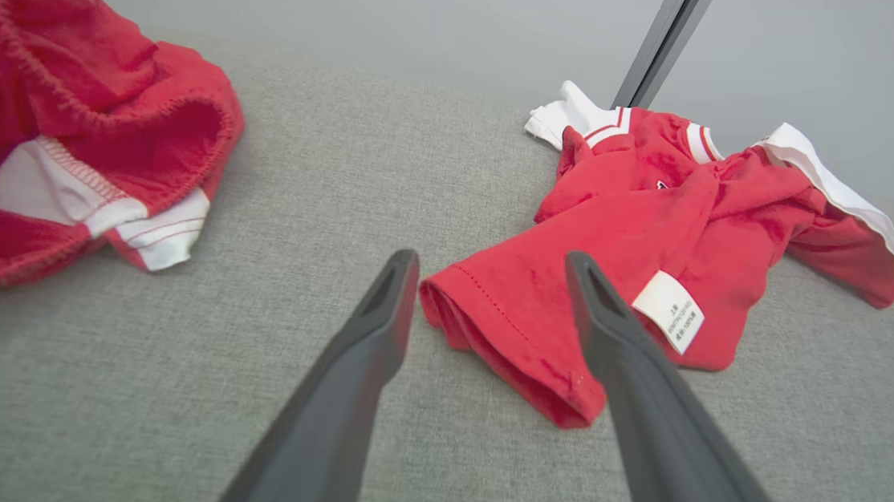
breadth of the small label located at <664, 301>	3.2 cm
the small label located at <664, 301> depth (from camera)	18.1 cm
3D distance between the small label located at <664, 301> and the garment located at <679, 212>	6.0 cm
